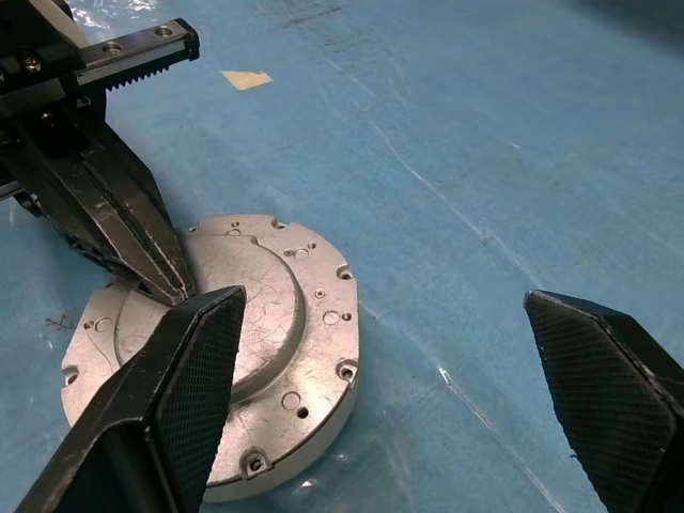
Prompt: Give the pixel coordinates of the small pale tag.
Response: (247,78)

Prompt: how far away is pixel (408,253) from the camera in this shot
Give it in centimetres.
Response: Around 21 centimeters.

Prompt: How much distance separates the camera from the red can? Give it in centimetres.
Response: Not in this picture.

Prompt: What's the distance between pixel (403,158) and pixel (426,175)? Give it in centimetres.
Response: Around 2 centimeters.

